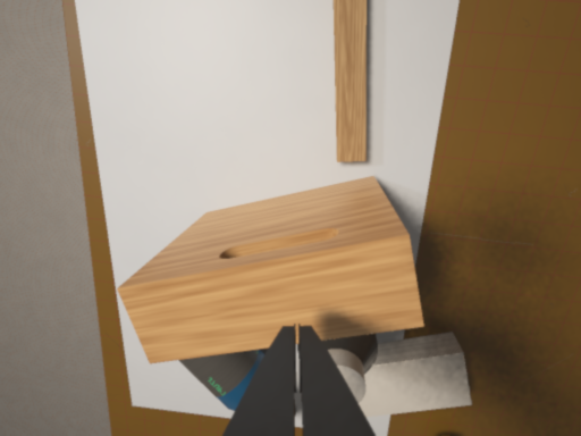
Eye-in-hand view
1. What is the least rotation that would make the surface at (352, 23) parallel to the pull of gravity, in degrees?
90 degrees
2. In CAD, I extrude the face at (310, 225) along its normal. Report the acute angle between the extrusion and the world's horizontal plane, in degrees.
0 degrees
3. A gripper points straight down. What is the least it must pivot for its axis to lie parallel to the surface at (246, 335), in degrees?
90 degrees
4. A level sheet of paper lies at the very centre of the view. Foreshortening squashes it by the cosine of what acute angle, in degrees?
19 degrees
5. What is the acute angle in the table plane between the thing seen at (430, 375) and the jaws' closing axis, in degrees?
15 degrees
